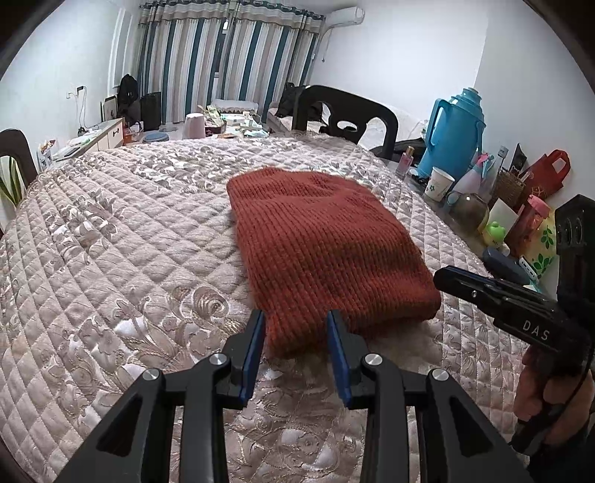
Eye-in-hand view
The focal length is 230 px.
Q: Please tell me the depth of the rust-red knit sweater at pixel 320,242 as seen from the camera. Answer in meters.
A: 0.156 meters
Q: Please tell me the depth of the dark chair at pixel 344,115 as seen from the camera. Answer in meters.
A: 0.611 meters
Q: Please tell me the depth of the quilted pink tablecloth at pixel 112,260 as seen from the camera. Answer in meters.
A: 0.179 meters
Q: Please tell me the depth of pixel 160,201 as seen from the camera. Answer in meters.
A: 0.263 meters
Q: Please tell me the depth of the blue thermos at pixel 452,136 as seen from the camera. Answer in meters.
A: 0.471 meters
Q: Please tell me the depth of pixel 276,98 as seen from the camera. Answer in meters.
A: 3.465 meters
